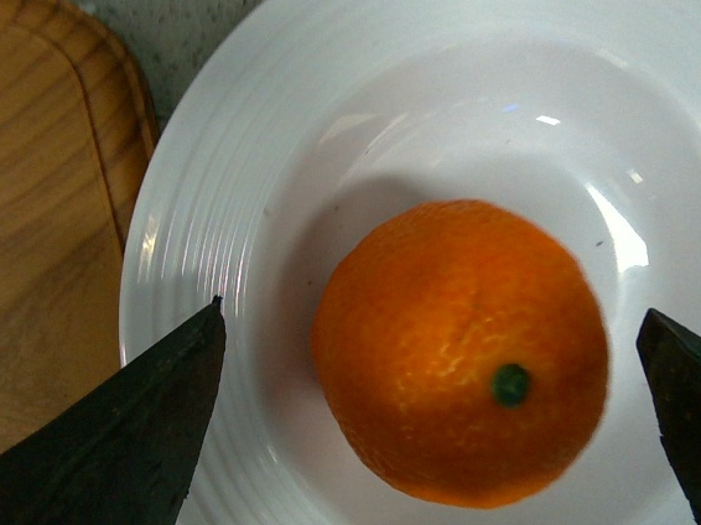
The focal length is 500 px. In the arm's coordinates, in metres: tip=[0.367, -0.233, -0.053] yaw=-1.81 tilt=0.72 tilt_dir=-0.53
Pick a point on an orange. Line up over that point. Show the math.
Orange: at (461, 351)
Going straight down, the gripper lands at: (431, 325)
Gap right in the image ~ 0.002 m
Gap up in the image ~ -0.005 m
Image right, in the arm's axes = (cos(yaw), sin(yaw)) = (cos(-1.81), sin(-1.81)) = (-0.237, -0.972)
Image up, in the arm's axes = (-sin(yaw), cos(yaw)) = (0.972, -0.237)
Move = gap right * image right + gap up * image up = 0.002 * (-0.237, -0.972) + (-0.005) * (0.972, -0.237) = (-0.005, -0.001) m
Goal = tip + move = (0.367, -0.233) + (-0.005, -0.001) = (0.362, -0.234) m
Length of the move = sqrt((-0.005)**2 + (-0.001)**2) = 0.005 m
Lined up already (within 0.02 m)? 0.005 < 0.02, so yes
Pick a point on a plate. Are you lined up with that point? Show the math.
Plate: at (481, 79)
Going straight down, the gripper lands at: (431, 325)
Gap right in the image ~ 0.027 m
Gap up in the image ~ 0.071 m
Image right, in the arm's axes = (cos(yaw), sin(yaw)) = (cos(-1.81), sin(-1.81)) = (-0.237, -0.972)
Image up, in the arm's axes = (-sin(yaw), cos(yaw)) = (0.972, -0.237)
Move = gap right * image right + gap up * image up = 0.027 * (-0.237, -0.972) + 0.071 * (0.972, -0.237) = (0.063, -0.043) m
Goal = tip + move = (0.367, -0.233) + (0.063, -0.043) = (0.430, -0.276) m
Length of the move = sqrt(0.063**2 + (-0.043)**2) = 0.076 m
Lined up (within 0.02 m)? 0.076 >= 0.02, so no
